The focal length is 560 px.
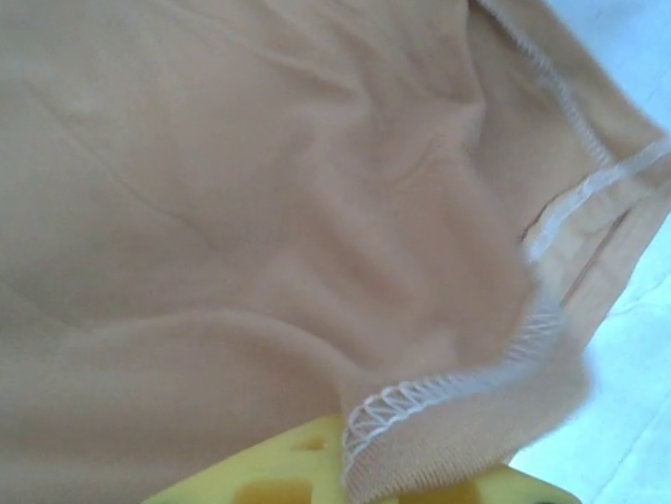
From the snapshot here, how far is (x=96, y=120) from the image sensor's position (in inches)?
6.91

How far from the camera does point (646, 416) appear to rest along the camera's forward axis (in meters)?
0.207

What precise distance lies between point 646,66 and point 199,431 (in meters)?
0.239

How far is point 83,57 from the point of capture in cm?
18.0

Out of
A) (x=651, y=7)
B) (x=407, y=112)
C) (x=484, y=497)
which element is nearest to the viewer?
(x=484, y=497)

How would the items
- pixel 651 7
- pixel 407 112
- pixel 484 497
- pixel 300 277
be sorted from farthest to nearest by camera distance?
1. pixel 651 7
2. pixel 407 112
3. pixel 300 277
4. pixel 484 497

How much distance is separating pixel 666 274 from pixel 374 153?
0.131m

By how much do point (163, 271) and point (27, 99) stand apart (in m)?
0.068

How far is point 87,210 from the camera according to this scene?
16.9cm

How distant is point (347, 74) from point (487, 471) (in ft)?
0.530

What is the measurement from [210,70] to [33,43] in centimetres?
5.5

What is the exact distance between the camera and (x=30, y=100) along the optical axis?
0.172m

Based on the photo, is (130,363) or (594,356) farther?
(594,356)

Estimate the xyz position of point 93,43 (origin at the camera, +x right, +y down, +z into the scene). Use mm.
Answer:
(-79, -68, 181)

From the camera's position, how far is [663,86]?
24.5 cm

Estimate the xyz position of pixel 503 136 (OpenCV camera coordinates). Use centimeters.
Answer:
(6.5, -4.5, 21.4)

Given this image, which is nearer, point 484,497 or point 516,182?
point 484,497

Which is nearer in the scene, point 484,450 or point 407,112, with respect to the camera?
point 484,450

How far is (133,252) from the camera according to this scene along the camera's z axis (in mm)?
172

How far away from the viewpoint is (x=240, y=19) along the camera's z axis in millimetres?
196

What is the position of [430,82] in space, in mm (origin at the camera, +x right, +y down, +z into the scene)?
(36, -64, 210)

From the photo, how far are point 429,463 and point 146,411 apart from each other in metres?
0.115

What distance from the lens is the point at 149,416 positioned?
0.162 m
